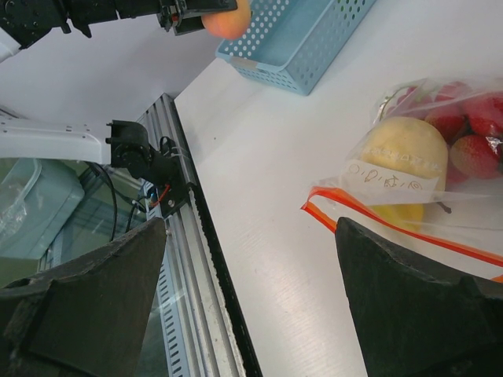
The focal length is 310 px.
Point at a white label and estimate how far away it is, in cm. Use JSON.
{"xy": [376, 184], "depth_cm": 26.8}
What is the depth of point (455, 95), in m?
0.29
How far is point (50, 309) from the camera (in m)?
0.06
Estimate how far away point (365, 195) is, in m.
0.27
